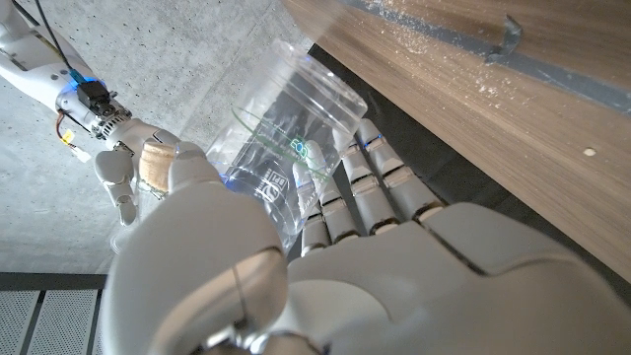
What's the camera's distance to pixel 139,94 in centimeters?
Close to 78 cm.

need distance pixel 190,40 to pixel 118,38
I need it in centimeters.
roughly 20 cm

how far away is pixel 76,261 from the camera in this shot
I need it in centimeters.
Approximately 110 cm.

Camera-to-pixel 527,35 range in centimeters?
That's 15 cm.

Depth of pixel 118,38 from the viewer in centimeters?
It's 67 cm away.

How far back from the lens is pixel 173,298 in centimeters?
5 cm or so.

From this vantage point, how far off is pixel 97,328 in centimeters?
It's 105 cm away.

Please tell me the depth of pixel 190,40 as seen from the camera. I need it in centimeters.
Depth: 74 cm.

